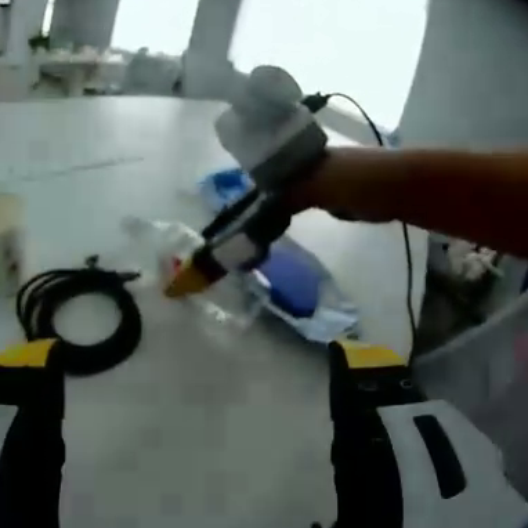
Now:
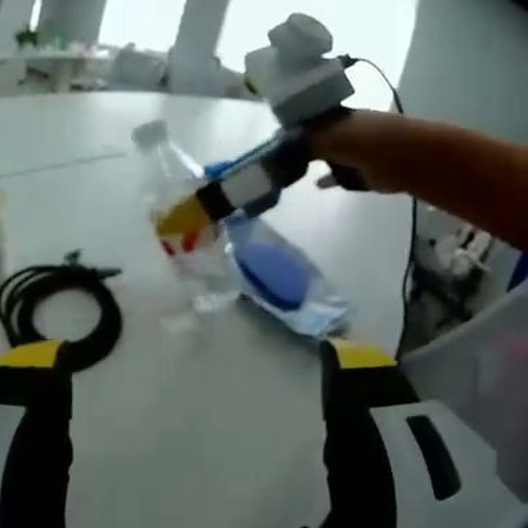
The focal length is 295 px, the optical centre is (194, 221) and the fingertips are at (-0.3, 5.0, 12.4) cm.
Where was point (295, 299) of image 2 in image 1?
[307, 307]
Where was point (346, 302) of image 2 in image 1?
[357, 309]
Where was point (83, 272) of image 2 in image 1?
[103, 276]
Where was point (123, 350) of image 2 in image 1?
[143, 352]
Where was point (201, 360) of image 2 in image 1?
[217, 363]
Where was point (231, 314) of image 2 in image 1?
[246, 319]
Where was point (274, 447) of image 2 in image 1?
[285, 448]
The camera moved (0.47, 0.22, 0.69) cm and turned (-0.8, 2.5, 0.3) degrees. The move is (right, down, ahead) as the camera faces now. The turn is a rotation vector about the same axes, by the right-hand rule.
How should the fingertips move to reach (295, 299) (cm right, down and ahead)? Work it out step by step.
Match in image 1: (307, 307)
Lens distortion: too large to triangulate
Depth by eye ≈ 30.0 cm
Right of the camera ≈ 11.0 cm
Down from the camera ≈ 8.4 cm
Offset = (right, down, depth) - fingertips = (11.0, 8.4, 30.0) - (-0.3, 5.0, 12.4) = (11.3, 3.4, 17.6) cm
Between the fingers? no
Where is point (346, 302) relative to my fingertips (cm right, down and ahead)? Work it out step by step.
Match in image 1: (357, 309)
Lens distortion: too large to triangulate
Depth by eye ≈ 30.7 cm
Right of the camera ≈ 18.1 cm
Down from the camera ≈ 9.5 cm
Offset = (right, down, depth) - fingertips = (18.1, 9.5, 30.7) - (-0.3, 5.0, 12.4) = (18.4, 4.5, 18.3) cm
Between the fingers? no
